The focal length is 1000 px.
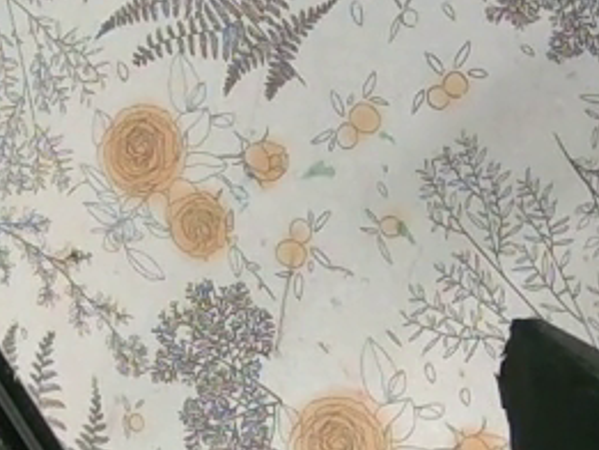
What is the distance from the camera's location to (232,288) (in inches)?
16.12

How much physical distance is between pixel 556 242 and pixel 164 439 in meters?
0.181

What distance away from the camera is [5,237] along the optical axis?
17.61 inches

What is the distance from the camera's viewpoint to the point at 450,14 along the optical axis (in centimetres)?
37.8

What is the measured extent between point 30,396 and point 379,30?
223 mm

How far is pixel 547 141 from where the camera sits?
14.45 inches

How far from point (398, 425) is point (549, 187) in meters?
0.107

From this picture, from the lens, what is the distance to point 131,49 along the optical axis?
424mm

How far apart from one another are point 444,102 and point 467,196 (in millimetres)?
36

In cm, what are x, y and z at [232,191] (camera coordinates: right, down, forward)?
(-2.8, -1.4, 40.9)

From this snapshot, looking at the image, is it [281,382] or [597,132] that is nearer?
[597,132]

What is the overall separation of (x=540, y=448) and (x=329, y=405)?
265 millimetres

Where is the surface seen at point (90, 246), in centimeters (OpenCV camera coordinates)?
(-9.3, 1.0, 43.2)

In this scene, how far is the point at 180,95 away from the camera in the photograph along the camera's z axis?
1.365 feet

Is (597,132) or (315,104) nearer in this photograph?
(597,132)

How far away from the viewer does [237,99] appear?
1.337 feet

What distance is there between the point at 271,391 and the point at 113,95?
0.144 m

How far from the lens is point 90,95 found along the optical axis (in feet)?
1.415

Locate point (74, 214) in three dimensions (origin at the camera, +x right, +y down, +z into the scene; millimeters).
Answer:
(-100, -5, 434)

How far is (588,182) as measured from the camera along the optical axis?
362 millimetres
